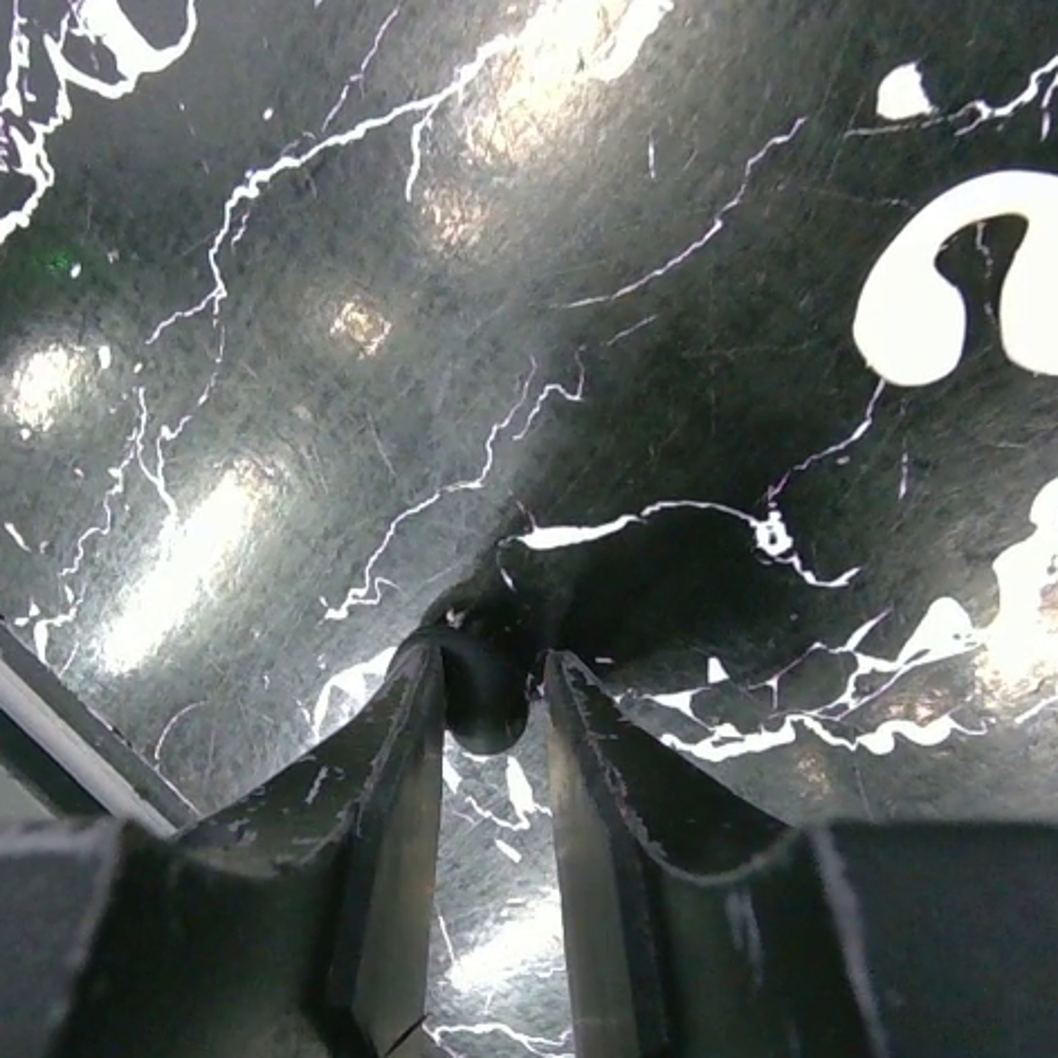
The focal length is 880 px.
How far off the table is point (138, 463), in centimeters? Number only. 0.0
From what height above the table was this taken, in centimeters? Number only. 12.2
